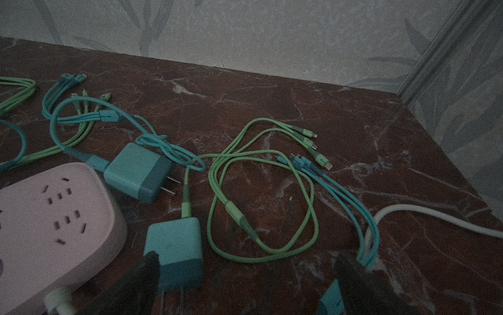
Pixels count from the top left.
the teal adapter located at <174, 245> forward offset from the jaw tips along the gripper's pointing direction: 3cm.
